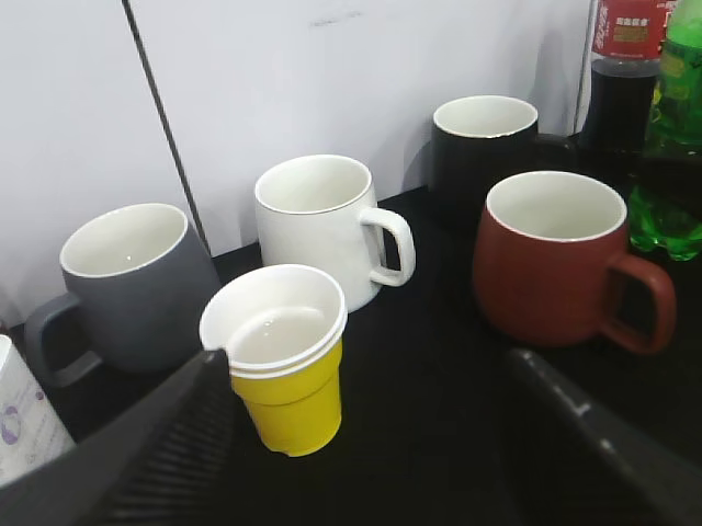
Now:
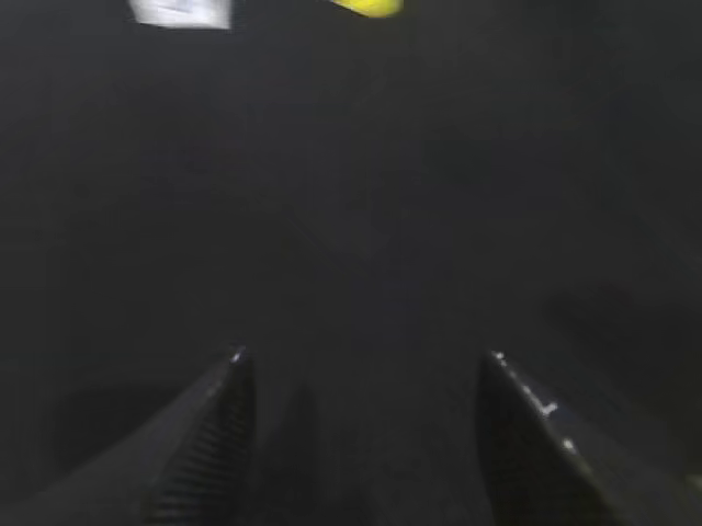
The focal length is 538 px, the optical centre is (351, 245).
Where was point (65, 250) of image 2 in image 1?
out of view
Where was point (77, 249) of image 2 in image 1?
out of view
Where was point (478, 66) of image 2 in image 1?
out of view
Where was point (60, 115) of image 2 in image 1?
out of view
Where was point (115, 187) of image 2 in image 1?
out of view
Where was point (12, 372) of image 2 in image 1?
out of view
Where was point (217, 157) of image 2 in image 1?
out of view
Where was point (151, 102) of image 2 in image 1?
out of view
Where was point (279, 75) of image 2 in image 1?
out of view
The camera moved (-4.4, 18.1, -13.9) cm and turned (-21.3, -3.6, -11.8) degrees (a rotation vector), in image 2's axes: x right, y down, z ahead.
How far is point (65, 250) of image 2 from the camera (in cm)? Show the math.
Same point in image 1: out of view, so can't triangulate
Estimated depth ≈ 32.0 cm
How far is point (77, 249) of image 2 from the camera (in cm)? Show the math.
Same point in image 1: out of view, so can't triangulate
Estimated depth ≈ 32.0 cm
